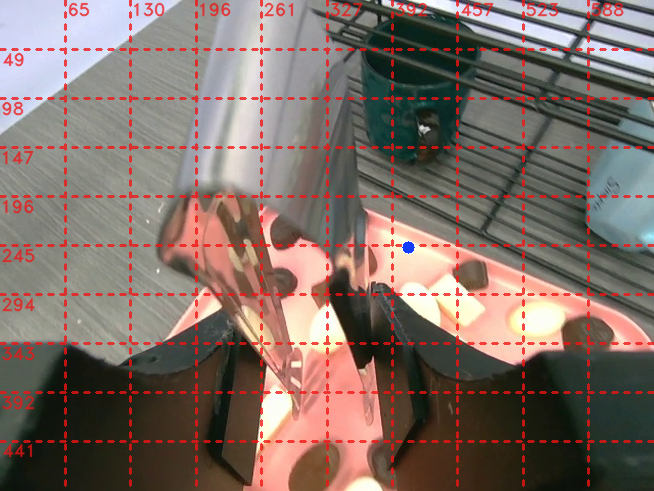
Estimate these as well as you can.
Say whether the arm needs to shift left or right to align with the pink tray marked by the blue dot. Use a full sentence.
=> To bring the tool in line with the pink tray marked by the blue dot, nudge it right.
